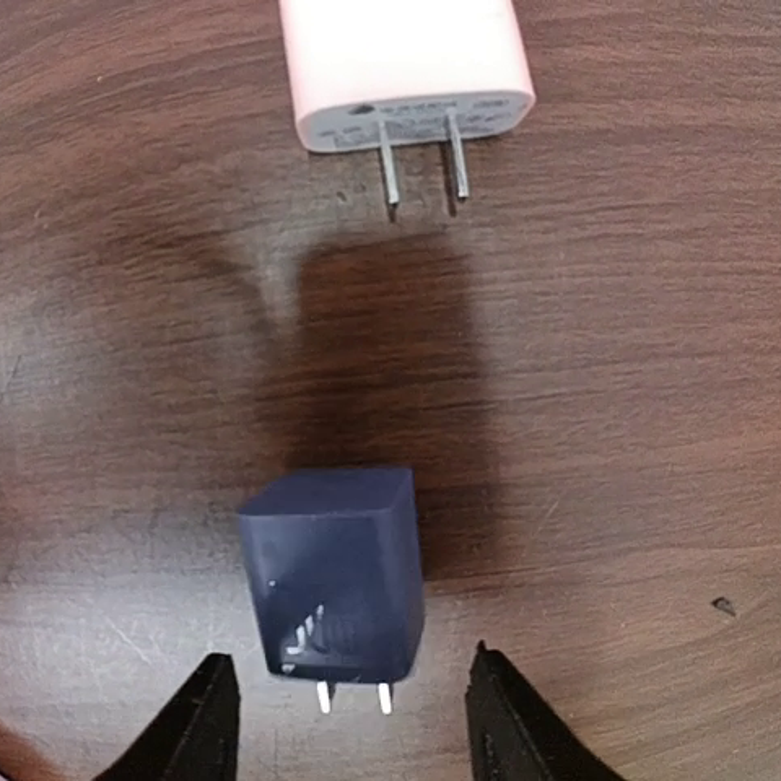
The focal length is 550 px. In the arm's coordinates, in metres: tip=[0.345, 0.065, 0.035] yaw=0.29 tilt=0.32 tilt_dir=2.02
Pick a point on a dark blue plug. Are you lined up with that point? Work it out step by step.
Dark blue plug: pixel (334, 570)
Spot straight below the gripper: (353, 682)
Offset right in the image ≈ -0.003 m
Offset up in the image ≈ 0.026 m
Image right, in the arm's axes = (cos(yaw), sin(yaw)) = (cos(0.29), sin(0.29)) = (0.958, 0.286)
Image up, in the arm's axes = (-sin(yaw), cos(yaw)) = (-0.286, 0.958)
Move = offset right * image right + offset up * image up = -0.003 * (0.958, 0.286) + 0.026 * (-0.286, 0.958) = (-0.010, 0.024) m
New position = tip + move = (0.345, 0.065) + (-0.010, 0.024) = (0.335, 0.089) m
Distance to move = sqrt((-0.010)^2 + 0.024^2) = 0.026 m
Lined up (within 0.02 m)? 0.026 >= 0.02, so no
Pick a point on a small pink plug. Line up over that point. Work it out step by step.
Small pink plug: pixel (405, 67)
Spot straight below the gripper: (353, 682)
Offset right in the image ≈ 0.010 m
Offset up in the image ≈ 0.107 m
Image right, in the arm's axes = (cos(yaw), sin(yaw)) = (cos(0.29), sin(0.29)) = (0.958, 0.286)
Image up, in the arm's axes = (-sin(yaw), cos(yaw)) = (-0.286, 0.958)
Move = offset right * image right + offset up * image up = 0.010 * (0.958, 0.286) + 0.107 * (-0.286, 0.958) = (-0.021, 0.105) m
New position = tip + move = (0.345, 0.065) + (-0.021, 0.105) = (0.324, 0.170) m
Distance to move = sqrt((-0.021)^2 + 0.105^2) = 0.107 m
Lined up before moving (within 0.02 m)? 0.107 >= 0.02, so no
